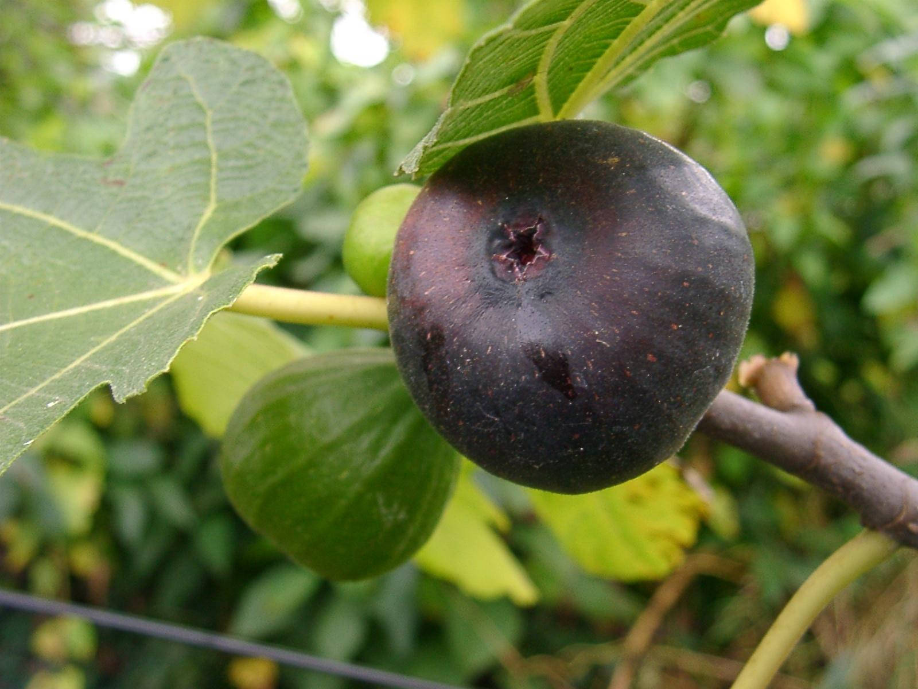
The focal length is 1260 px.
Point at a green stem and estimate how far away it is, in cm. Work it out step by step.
Pixel: (312, 307)
Endpoints: (237, 300), (385, 316)
Size in pixels = sqrt((385 - 237)^2 + (316 - 300)^2) = 149 px
Real size ≈ 2.0 cm
Depth = focal length * real size / size in pixels = 1260 * 2.0 / 149 = 16.9 cm
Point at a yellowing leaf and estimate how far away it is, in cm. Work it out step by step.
Pixel: (626, 525)
Endpoints: (551, 528), (700, 519)
Size in pixels = sqrt((700 - 551)^2 + (528 - 519)^2) = 149 px
Real size ≈ 2.9 cm
Depth = focal length * real size / size in pixels = 1260 * 2.9 / 149 = 24.5 cm
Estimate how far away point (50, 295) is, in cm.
18.0
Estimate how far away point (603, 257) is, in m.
0.14
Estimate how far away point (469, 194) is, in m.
0.15
